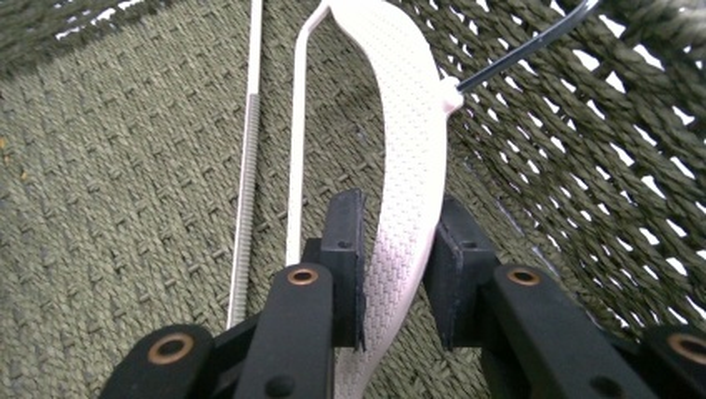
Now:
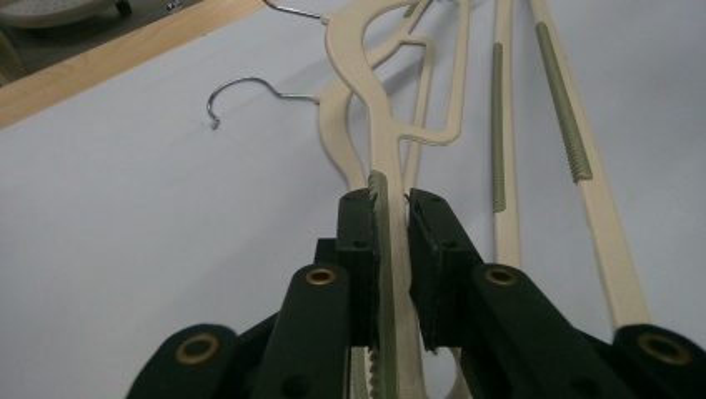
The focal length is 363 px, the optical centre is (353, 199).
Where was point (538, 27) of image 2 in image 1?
out of view
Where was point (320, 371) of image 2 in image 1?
on the gripper
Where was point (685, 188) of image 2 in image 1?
out of view
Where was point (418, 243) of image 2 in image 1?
on the gripper
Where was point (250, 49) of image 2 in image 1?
out of view
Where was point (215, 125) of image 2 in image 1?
out of view
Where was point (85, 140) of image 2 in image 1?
out of view
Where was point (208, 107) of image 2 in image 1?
out of view
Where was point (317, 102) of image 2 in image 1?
out of view
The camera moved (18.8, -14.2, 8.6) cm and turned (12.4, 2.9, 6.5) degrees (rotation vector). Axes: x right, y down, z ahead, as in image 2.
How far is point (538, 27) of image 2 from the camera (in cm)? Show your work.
Same point in image 1: out of view, so can't triangulate
Depth ~ 27.8 cm
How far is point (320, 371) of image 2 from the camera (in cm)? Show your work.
Same point in image 1: it moves with the camera, so can't triangulate
Depth ~ 5.0 cm
